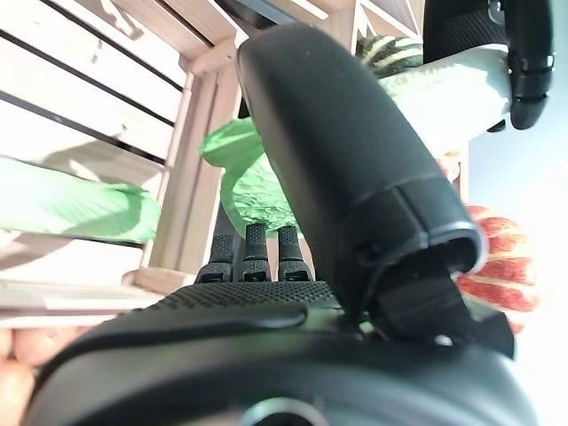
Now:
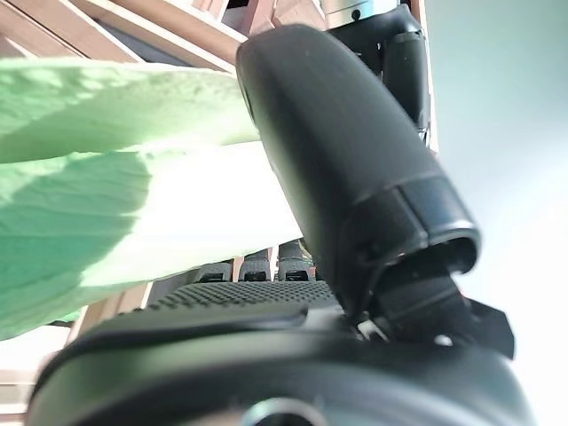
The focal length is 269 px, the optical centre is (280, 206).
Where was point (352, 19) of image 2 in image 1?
out of view
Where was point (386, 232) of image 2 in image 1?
on the gripper
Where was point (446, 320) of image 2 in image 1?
on the gripper
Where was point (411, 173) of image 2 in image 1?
on the gripper
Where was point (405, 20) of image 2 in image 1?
out of view
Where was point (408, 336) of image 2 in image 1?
on the gripper
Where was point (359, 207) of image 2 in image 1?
on the gripper
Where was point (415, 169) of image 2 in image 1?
on the gripper
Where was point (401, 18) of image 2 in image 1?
out of view
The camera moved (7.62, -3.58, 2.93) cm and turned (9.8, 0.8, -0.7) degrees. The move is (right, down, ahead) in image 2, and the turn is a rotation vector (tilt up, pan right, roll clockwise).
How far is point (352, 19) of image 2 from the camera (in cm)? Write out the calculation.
Match in image 1: out of view, so can't triangulate
Depth by eye: about 18.1 cm
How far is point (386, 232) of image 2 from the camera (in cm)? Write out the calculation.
Match in image 1: it moves with the camera, so can't triangulate
Depth by eye: about 5.0 cm
